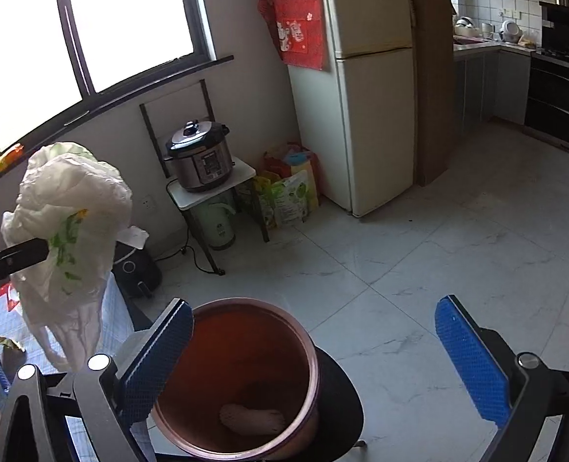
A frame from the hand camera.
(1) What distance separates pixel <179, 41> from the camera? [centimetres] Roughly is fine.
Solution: Pixel <179, 41> sits about 136 centimetres away.
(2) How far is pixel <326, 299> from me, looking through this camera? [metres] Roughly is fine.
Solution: Estimated at 1.28 metres.
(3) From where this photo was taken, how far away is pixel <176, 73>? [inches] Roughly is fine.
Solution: I'd estimate 52 inches.
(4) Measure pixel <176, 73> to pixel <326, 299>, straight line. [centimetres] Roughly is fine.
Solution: Approximately 132 centimetres.
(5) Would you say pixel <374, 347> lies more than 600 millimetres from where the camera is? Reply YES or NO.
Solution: YES
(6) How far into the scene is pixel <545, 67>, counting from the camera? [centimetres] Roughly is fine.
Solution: The camera is 148 centimetres from pixel <545, 67>.
